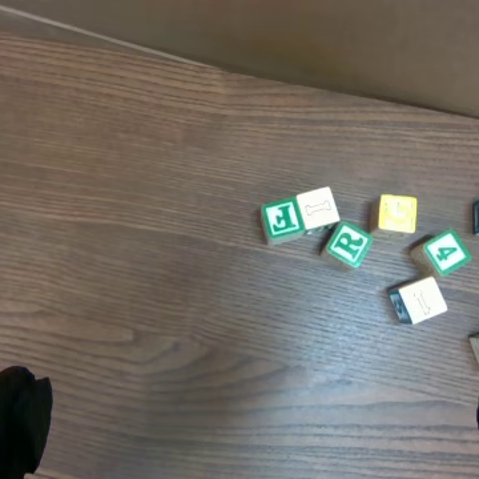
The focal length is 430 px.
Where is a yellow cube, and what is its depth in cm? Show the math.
Position in the image: (394, 208)
Edge pixels: (372, 213), (416, 214)
Apparent size = √((416 - 372)² + (214 - 213)²) = 44 px
Physical size ≈ 3.5 cm
Depth = focal length × physical size / apparent size = 430 × 3.5 / 44 = 34.2 cm
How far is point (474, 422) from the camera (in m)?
0.353
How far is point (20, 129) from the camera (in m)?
0.407
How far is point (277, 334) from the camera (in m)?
0.368
